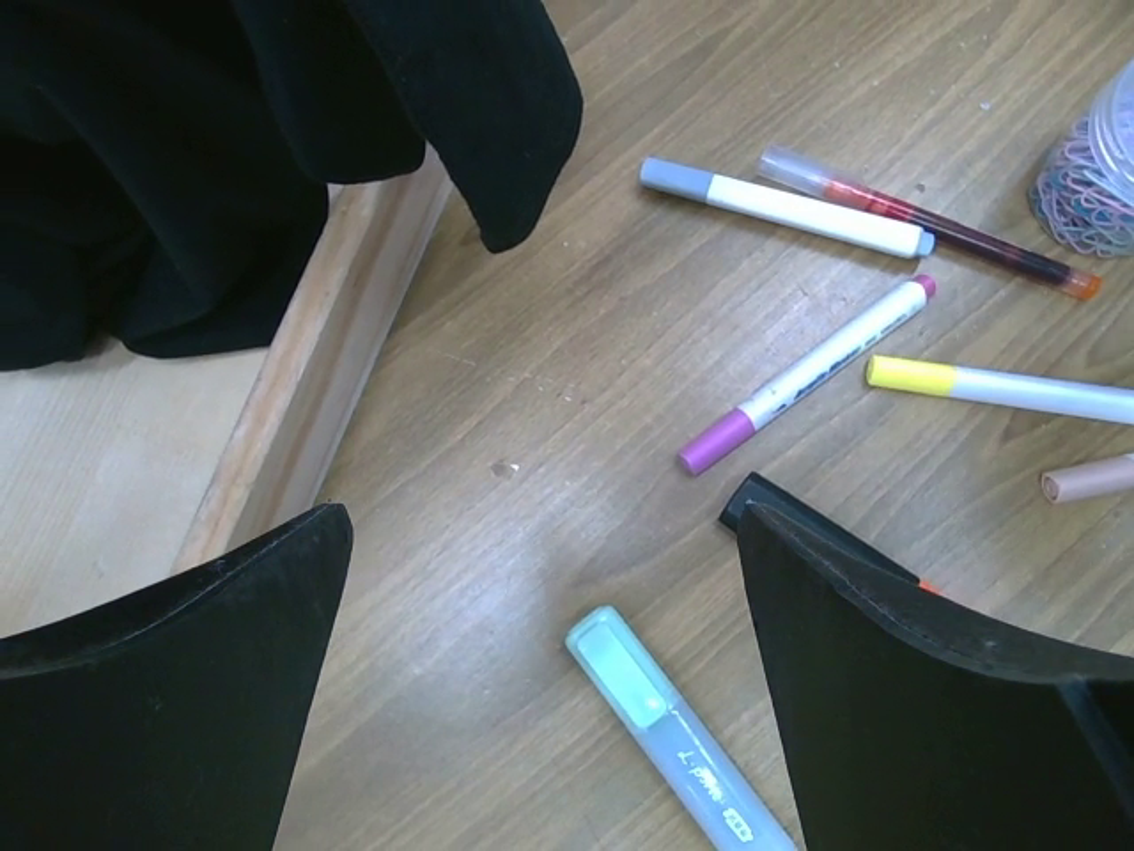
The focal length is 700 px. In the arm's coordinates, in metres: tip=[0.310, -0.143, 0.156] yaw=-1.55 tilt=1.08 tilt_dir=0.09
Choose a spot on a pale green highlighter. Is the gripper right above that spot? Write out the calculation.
Pale green highlighter: at (665, 727)
Going straight down, the gripper lands at: (599, 548)
Error right in the image ≈ 0.025 m
Error up in the image ≈ -0.066 m
Image right, in the arm's axes = (cos(yaw), sin(yaw)) = (cos(-1.55), sin(-1.55)) = (0.021, -1.000)
Image up, in the arm's axes = (-sin(yaw), cos(yaw)) = (1.000, 0.021)
Move = error right × image right + error up × image up = 0.025 × (0.021, -1.000) + (-0.066) × (1.000, 0.021) = (-0.065, -0.026) m
Goal = tip + move = (0.310, -0.143) + (-0.065, -0.026) = (0.245, -0.169) m
Distance to move = √((-0.065)² + (-0.026)²) = 0.070 m
Lined up (within 0.02 m)? 0.070 ≥ 0.02, so no
